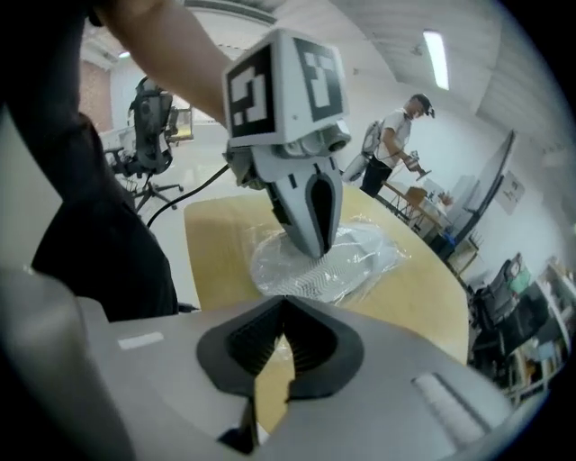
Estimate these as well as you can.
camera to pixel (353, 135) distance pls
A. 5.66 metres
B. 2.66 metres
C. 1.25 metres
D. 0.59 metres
B.
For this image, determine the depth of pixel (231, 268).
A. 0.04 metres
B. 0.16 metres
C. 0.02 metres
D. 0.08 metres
B.
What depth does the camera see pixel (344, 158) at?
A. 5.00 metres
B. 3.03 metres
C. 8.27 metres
B.
